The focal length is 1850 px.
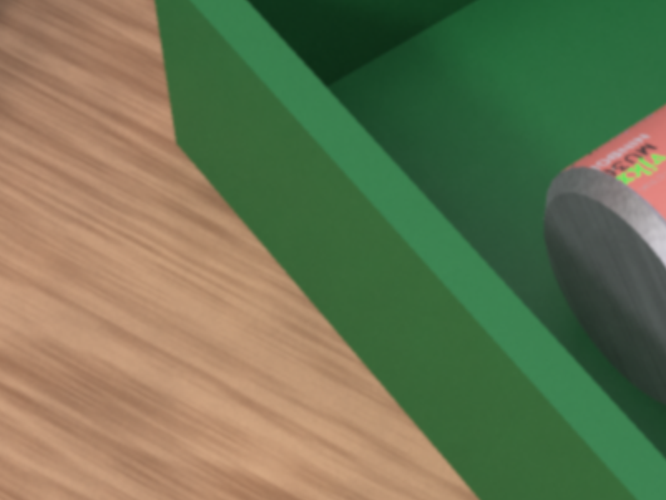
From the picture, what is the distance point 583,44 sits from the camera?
50.6cm

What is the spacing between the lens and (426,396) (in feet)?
1.41

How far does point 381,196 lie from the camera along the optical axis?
39.3 centimetres

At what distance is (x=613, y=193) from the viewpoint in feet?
1.33

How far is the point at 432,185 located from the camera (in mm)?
481
